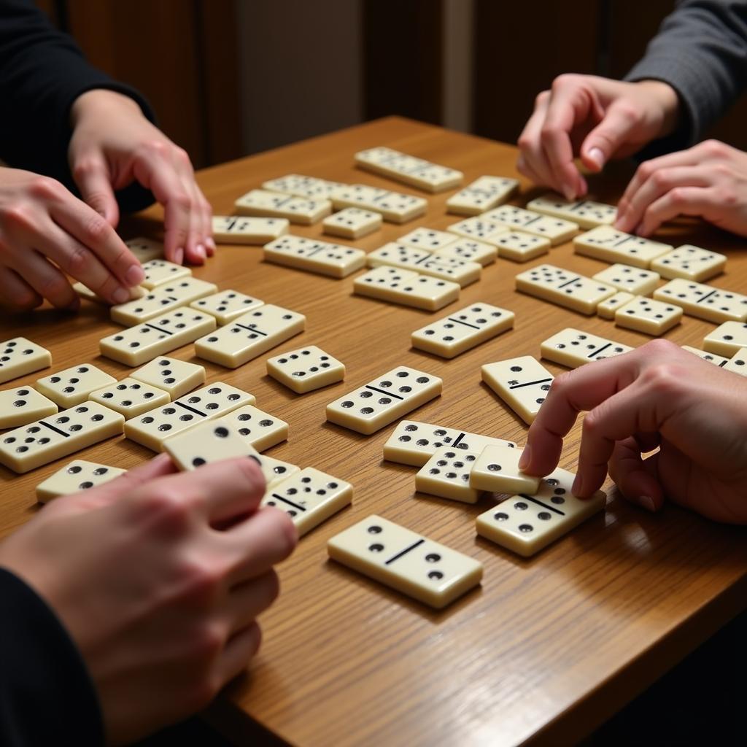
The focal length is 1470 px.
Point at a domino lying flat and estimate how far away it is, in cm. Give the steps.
Position in the image: (405, 562)
Edge pixels: (335, 536), (475, 586)
Size in the image = sqrt((475 - 335)**2 + (586 - 536)**2) = 149 px
True size ~ 4.6 cm
Depth = focal length * true size / size in the image = 1470 * 4.6 / 149 = 45.4 cm
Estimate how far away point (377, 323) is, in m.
0.587
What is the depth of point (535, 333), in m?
0.576
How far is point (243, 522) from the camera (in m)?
0.431
